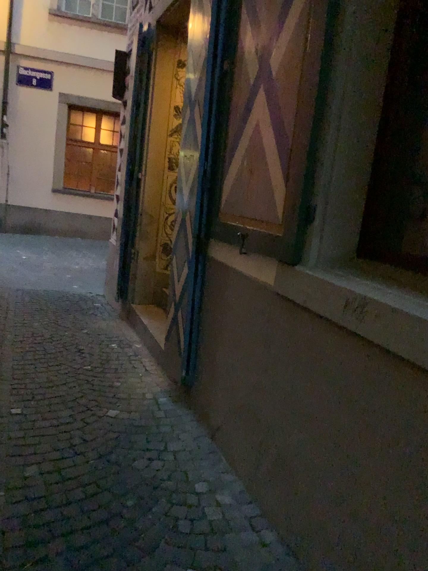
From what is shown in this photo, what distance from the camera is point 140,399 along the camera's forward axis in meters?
3.06

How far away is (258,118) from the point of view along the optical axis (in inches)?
84.8

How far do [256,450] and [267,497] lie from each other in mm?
201

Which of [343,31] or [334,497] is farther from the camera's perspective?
[343,31]

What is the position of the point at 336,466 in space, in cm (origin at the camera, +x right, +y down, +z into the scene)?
(42, 63, 160)

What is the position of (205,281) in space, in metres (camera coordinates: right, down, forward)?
(-0.05, 0.01, 2.76)

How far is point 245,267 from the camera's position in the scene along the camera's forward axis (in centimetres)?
232

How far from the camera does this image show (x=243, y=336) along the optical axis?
2.29 m

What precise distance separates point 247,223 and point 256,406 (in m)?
0.85

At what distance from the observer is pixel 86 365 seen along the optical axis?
11.6ft

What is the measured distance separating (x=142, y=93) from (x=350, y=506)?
3.90m

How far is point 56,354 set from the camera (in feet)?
12.1

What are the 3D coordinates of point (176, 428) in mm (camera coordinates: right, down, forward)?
(-212, 850, 2699)

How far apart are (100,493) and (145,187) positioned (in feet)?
9.97

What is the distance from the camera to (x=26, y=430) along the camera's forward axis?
2547 mm

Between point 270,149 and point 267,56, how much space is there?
1.41ft

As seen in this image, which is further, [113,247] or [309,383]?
[113,247]

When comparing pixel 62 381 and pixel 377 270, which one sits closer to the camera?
pixel 377 270

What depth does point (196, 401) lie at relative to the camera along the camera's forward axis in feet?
9.53

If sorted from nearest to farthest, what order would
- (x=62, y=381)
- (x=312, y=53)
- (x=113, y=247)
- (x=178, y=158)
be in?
(x=312, y=53), (x=178, y=158), (x=62, y=381), (x=113, y=247)

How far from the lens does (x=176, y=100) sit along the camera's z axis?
4480 mm

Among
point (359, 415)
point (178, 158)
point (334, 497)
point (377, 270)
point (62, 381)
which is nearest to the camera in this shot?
point (359, 415)

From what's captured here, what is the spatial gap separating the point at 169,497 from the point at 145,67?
12.2ft
